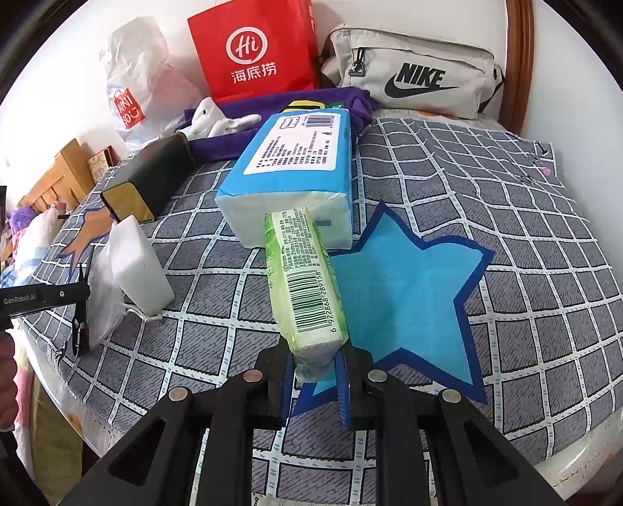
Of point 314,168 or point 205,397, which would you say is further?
point 314,168

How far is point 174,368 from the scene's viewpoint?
0.13 m

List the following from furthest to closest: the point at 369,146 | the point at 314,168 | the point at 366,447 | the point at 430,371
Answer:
the point at 369,146
the point at 314,168
the point at 430,371
the point at 366,447

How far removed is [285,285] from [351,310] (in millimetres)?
58

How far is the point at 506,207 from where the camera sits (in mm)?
186

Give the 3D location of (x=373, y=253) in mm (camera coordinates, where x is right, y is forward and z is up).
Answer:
(44, 170, 0)

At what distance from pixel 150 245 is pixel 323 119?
187mm

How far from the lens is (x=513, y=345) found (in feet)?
0.35

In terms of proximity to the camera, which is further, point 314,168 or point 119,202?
point 119,202

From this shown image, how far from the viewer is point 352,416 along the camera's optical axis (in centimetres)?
5.9

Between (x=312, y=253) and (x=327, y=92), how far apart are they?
407 mm

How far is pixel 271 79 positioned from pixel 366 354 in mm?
499

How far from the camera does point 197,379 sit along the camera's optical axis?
0.421ft

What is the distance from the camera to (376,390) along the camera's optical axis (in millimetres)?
67

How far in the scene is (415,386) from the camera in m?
0.11

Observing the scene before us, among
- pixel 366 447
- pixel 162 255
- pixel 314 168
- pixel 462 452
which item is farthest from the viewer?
pixel 162 255

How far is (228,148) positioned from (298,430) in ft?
1.03

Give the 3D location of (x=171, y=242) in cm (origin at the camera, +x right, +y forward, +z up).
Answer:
(-14.0, 21.6, 1.2)

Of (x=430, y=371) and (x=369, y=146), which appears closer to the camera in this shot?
(x=430, y=371)

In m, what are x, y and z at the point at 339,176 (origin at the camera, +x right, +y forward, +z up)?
(0.017, 0.147, 0.048)

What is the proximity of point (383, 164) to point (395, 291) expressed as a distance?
160 millimetres

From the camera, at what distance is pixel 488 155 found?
0.858ft

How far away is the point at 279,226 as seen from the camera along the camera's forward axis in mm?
127
